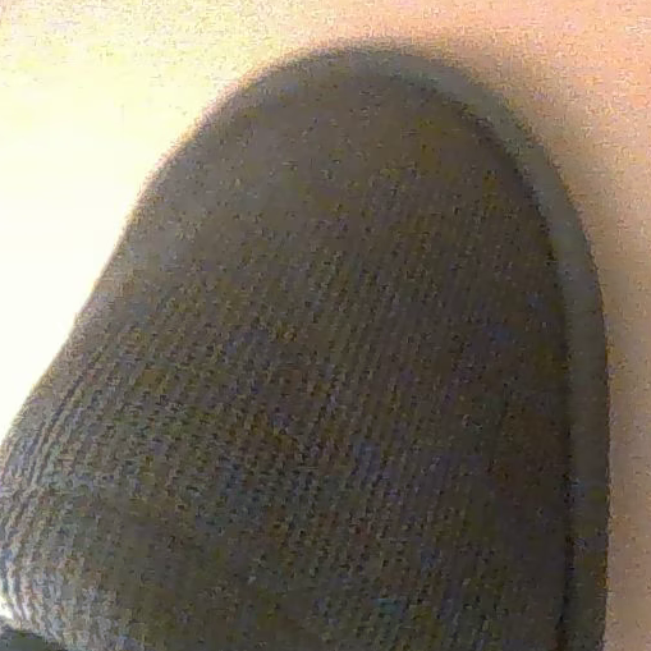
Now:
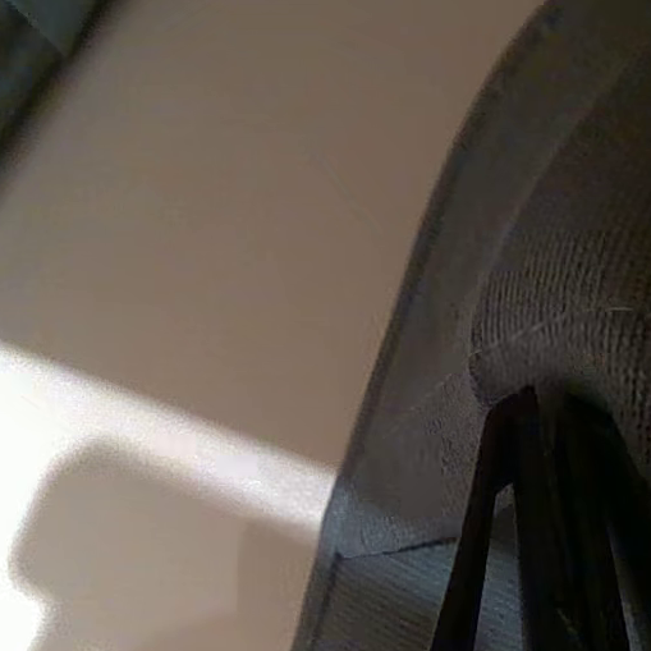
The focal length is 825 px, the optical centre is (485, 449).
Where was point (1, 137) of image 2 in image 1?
out of view
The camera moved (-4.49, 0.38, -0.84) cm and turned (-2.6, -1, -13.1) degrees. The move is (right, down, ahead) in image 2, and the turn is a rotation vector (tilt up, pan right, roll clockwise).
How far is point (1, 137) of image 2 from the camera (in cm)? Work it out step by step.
Match in image 1: out of view, so can't triangulate
Depth by eye ≈ 22.2 cm
